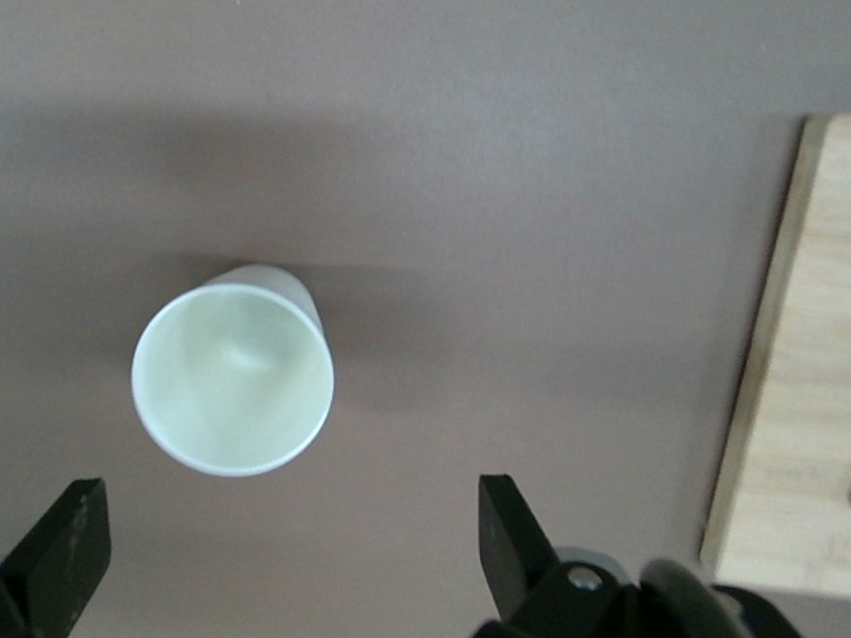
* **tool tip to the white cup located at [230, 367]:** 15.3 cm
